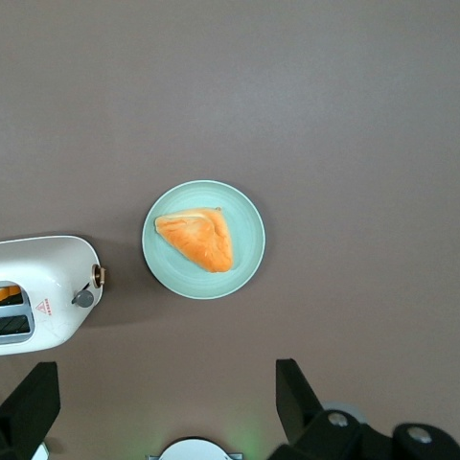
Operator: After rotating this photo by 180 degrees, is the triangular pastry to the right or left of the cream-white toaster?
[A] right
[B] left
Robot: B
Operator: Seen from the camera, to align the gripper with the cream-white toaster, should I move the cream-white toaster left or right?
[A] right
[B] left
Robot: A
